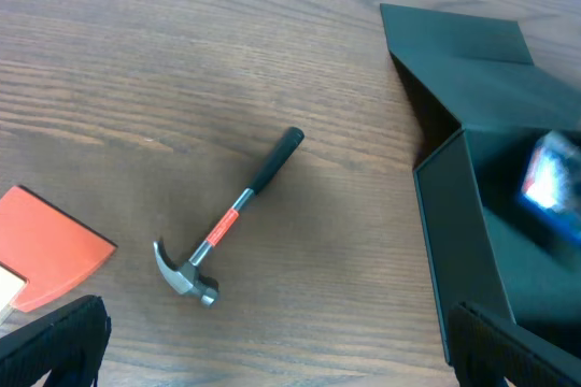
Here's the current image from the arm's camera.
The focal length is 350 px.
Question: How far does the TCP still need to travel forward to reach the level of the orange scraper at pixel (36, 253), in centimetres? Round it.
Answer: about 14 centimetres

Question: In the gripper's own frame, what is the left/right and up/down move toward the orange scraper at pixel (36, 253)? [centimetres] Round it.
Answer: 18 centimetres to the left / 8 centimetres down

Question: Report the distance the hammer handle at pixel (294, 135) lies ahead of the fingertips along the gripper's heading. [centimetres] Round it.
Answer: about 26 centimetres

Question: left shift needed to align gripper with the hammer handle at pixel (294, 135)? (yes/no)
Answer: no

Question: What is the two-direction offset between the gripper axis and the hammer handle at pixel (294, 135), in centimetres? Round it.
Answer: 1 centimetre to the right / 3 centimetres down

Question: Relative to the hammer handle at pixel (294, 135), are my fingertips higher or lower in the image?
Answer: lower

